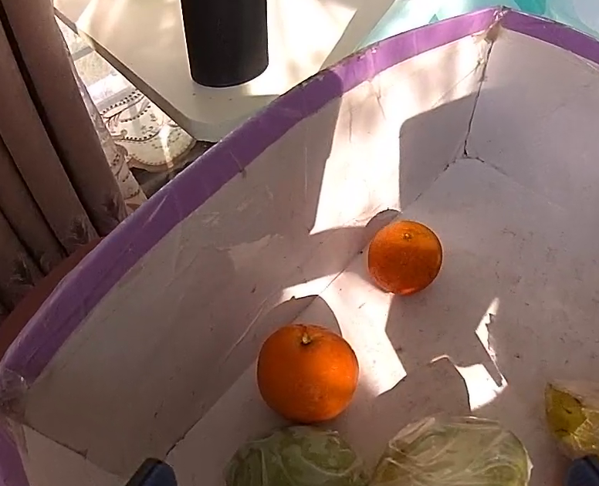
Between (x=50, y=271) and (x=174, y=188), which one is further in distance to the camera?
(x=50, y=271)

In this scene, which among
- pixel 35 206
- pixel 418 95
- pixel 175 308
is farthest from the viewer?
pixel 35 206

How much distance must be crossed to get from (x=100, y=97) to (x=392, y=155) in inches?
40.27

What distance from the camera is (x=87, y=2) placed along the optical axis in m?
0.589

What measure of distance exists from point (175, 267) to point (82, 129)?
0.565 metres

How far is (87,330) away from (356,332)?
14.1cm

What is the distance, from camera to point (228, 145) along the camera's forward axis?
158 millimetres

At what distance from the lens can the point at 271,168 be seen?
0.593 ft

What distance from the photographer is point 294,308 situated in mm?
240

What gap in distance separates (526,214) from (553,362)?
10.4cm

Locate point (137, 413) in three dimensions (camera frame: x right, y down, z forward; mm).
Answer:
(-66, 64, 172)

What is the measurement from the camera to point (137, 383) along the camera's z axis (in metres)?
0.166

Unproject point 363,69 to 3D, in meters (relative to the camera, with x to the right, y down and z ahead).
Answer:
(0.025, -0.076, 0.196)

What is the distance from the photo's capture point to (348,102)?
7.83 inches

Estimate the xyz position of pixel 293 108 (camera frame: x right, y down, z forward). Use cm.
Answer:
(-0.3, -5.2, 17.7)

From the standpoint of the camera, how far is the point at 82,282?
127mm

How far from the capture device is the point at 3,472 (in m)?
0.092

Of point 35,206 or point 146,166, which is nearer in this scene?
point 35,206

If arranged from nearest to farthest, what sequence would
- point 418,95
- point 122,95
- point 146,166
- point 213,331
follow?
point 213,331 → point 418,95 → point 146,166 → point 122,95

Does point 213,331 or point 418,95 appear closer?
point 213,331

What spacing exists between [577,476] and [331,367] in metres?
0.114

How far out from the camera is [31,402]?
11.9 cm

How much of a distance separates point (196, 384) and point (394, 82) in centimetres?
16.5
